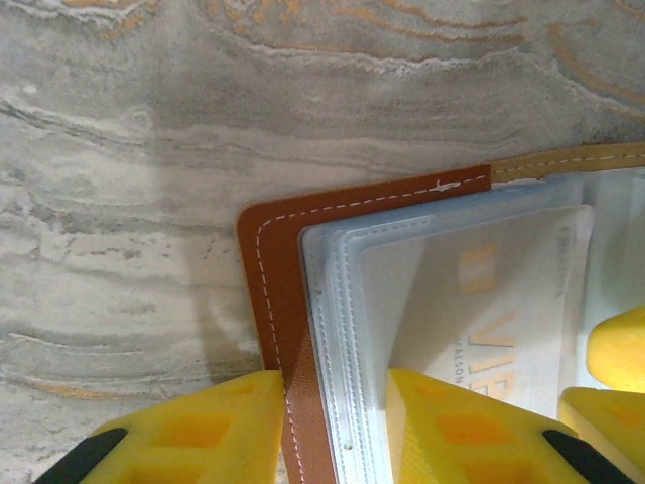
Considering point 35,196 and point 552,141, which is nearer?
point 35,196

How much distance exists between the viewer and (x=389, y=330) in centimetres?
8.7

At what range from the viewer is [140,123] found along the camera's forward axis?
71 mm

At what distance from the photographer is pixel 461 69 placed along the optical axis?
83 millimetres

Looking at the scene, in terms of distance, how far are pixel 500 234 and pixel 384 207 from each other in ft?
0.09

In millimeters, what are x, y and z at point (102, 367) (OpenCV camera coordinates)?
(-49, 27, 84)

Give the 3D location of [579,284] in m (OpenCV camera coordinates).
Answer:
(0.063, 0.011, 0.098)

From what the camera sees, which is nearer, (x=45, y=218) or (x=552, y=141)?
(x=45, y=218)

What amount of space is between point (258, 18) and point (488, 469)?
0.08m

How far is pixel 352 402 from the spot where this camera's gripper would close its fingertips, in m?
0.005

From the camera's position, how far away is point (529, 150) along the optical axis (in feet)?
0.31

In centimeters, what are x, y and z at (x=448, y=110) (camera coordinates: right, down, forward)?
(2.6, -2.9, 8.5)

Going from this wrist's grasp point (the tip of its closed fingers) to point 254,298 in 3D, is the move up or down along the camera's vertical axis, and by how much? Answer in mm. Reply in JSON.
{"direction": "up", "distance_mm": 23}

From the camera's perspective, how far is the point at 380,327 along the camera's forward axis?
87 mm

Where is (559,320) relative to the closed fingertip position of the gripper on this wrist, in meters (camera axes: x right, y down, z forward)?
(0.057, -0.016, 0.006)

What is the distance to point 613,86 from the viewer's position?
94 mm

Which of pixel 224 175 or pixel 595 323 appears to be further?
pixel 595 323

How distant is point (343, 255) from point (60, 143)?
5.5 centimetres

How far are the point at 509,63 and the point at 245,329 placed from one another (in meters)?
0.08

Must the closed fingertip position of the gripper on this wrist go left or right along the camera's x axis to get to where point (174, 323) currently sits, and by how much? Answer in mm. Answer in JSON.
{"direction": "left", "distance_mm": 34}

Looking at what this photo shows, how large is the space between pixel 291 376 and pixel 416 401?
0.03m

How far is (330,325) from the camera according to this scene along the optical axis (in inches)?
3.42

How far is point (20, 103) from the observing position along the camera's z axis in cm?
6.5

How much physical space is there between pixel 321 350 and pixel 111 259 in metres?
0.05

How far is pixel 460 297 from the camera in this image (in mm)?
89
